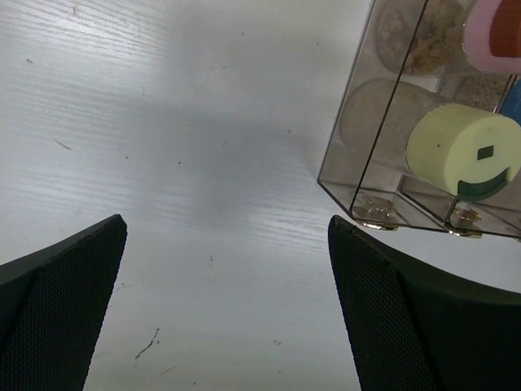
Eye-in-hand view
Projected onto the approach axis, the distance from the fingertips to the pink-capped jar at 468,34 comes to 95 mm.
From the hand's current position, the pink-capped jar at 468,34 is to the right.
